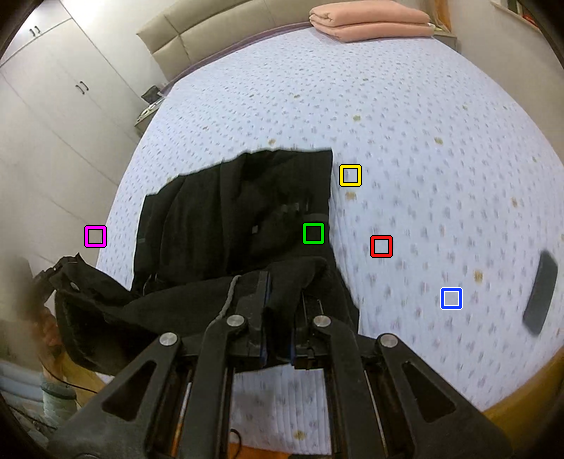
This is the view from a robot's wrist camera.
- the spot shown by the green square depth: 31.3 centimetres
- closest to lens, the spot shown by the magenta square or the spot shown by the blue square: the spot shown by the blue square
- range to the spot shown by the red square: 30.6 centimetres
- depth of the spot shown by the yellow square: 38.4 centimetres
